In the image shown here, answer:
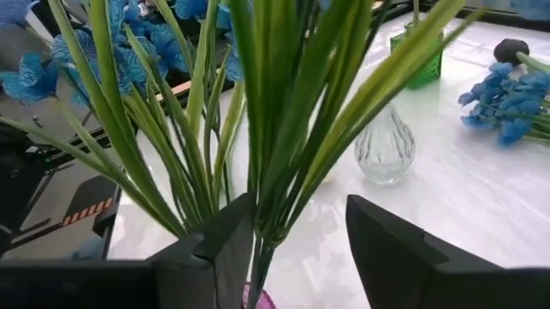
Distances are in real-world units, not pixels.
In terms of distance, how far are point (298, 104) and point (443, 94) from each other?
0.380m

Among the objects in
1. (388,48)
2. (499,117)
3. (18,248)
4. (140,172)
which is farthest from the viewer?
(18,248)

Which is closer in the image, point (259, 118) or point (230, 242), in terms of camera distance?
point (230, 242)

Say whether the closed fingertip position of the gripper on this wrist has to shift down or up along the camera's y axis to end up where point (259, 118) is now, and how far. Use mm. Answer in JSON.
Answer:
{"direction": "up", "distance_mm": 32}

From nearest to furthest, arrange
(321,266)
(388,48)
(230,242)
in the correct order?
(230,242)
(321,266)
(388,48)

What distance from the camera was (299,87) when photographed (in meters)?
0.089

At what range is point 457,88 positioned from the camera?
0.387 m

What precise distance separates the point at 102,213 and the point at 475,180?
49.0 cm

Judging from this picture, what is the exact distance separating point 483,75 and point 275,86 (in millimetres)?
430

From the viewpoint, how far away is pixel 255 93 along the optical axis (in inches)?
3.77

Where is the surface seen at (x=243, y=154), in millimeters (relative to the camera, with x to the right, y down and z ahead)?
(-50, -3, 425)

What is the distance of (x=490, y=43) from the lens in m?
0.448

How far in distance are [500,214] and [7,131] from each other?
32.28 inches

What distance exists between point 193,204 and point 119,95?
0.202ft

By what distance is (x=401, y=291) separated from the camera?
68 millimetres

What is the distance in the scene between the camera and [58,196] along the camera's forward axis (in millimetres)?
2200

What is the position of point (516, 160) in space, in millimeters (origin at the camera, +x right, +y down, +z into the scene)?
(242, 4, 276)

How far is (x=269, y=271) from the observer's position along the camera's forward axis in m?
0.271

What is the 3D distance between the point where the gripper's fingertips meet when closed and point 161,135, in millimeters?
77

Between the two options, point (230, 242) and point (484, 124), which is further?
point (484, 124)

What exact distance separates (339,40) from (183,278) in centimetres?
7.7

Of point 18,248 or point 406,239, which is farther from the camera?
point 18,248

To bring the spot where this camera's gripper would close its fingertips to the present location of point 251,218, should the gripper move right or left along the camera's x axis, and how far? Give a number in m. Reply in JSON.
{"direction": "left", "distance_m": 0.019}

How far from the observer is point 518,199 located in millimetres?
246

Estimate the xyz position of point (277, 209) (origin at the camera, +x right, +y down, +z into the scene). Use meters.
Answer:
(0.000, 0.022, 0.114)

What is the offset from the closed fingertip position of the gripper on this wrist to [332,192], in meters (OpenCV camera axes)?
(0.053, 0.024, 0.208)

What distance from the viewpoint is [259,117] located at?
99mm
